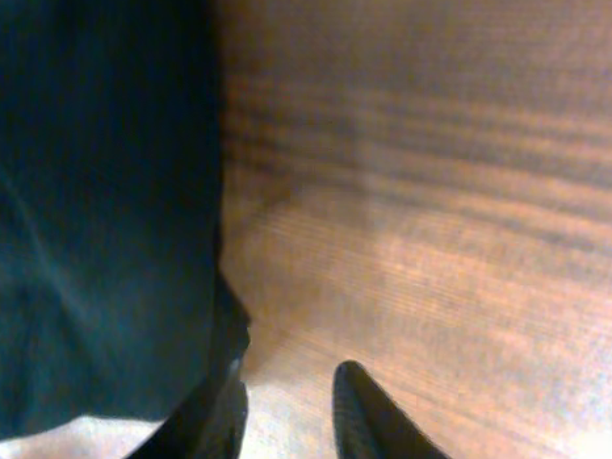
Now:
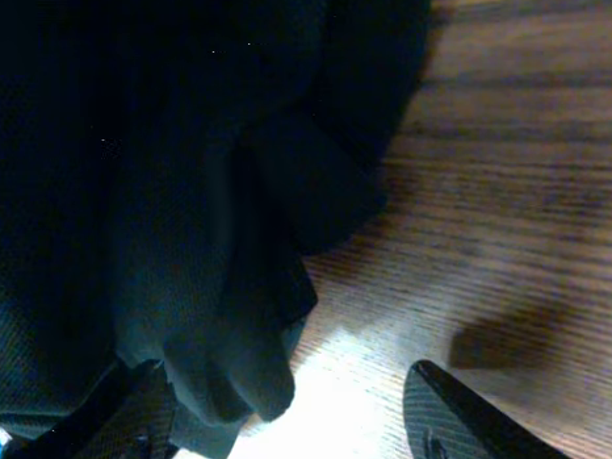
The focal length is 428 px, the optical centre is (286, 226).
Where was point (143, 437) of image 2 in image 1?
on the gripper
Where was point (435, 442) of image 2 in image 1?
on the gripper
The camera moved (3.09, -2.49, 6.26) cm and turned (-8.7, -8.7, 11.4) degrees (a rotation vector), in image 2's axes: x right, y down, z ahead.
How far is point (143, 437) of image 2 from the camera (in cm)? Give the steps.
In image 1: it moves with the camera, so can't triangulate
Estimated depth ≈ 8.2 cm
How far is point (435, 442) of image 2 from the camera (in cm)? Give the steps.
In image 1: it moves with the camera, so can't triangulate
Estimated depth ≈ 8.0 cm
